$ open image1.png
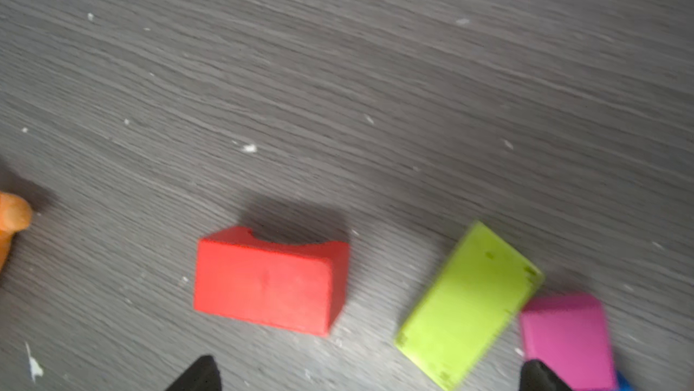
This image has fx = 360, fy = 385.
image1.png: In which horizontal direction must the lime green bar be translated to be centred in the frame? left
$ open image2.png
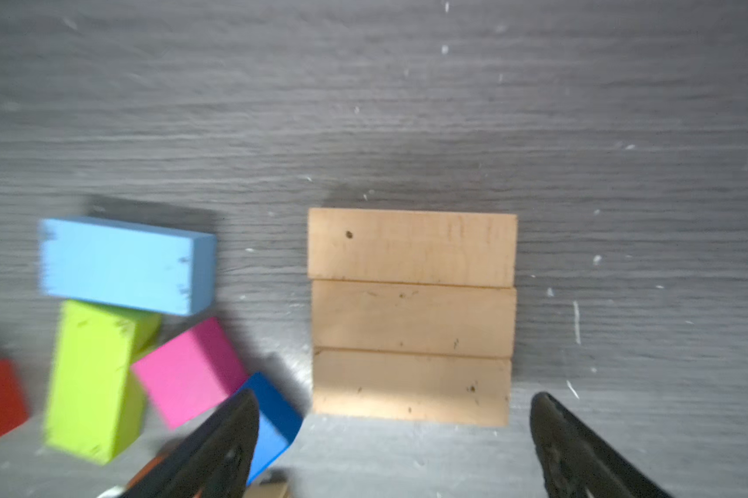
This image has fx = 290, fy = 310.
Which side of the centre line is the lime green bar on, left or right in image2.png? left
